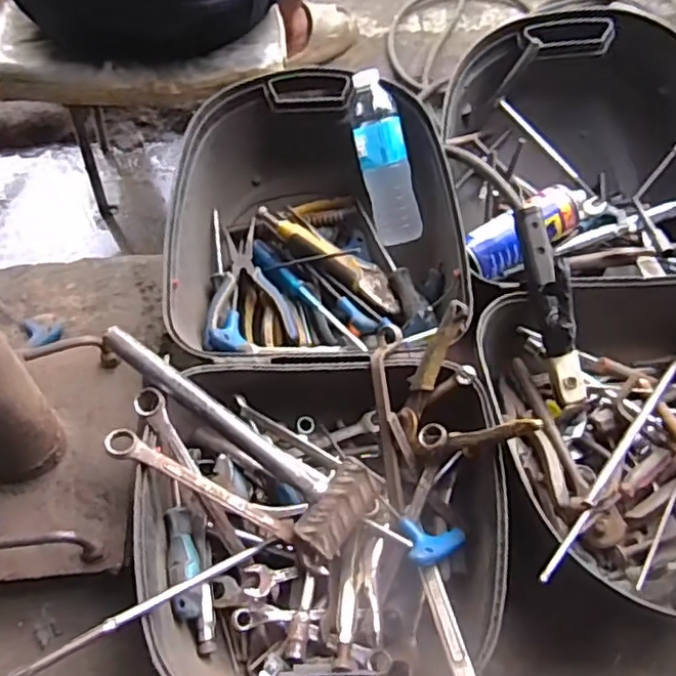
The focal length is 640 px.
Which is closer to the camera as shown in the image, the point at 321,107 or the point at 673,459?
the point at 673,459

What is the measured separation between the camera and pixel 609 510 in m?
0.691

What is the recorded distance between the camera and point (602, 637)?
669 mm

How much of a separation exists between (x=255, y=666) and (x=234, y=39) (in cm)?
90.7

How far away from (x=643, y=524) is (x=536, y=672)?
203 millimetres

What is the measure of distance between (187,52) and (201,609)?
2.701ft

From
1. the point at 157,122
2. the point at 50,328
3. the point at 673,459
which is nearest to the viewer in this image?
the point at 673,459

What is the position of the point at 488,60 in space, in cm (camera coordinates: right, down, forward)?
(21.1, -38.3, 94.9)

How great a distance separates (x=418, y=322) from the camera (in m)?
0.798

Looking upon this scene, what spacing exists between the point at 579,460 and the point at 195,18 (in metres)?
0.835

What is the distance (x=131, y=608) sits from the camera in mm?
542

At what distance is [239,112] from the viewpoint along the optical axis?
0.888m

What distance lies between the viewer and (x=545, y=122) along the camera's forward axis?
1.047 meters

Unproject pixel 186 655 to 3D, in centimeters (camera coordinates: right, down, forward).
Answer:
(-15.0, 31.5, 61.0)

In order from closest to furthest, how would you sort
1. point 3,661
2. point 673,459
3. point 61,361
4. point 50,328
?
point 3,661, point 673,459, point 61,361, point 50,328

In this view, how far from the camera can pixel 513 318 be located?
32.04 inches

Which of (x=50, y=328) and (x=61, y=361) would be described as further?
(x=50, y=328)

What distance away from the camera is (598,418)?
2.513ft

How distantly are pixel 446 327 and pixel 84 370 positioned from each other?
456 millimetres

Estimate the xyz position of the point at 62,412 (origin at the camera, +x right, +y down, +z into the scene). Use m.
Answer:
(-0.331, 0.092, 0.773)

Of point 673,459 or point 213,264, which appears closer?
point 673,459

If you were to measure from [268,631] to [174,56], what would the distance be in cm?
85.1

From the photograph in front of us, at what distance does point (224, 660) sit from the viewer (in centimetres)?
63.9
